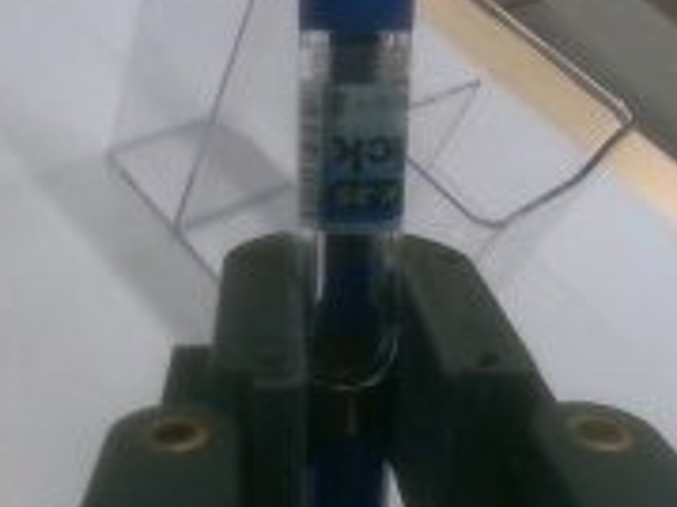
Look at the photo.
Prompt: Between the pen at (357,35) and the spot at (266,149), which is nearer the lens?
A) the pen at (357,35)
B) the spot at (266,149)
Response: A

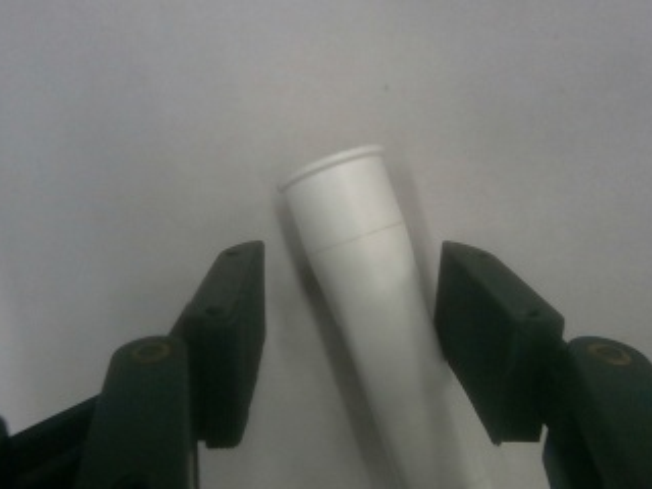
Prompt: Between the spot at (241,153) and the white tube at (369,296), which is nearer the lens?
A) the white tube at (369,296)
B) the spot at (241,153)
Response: A

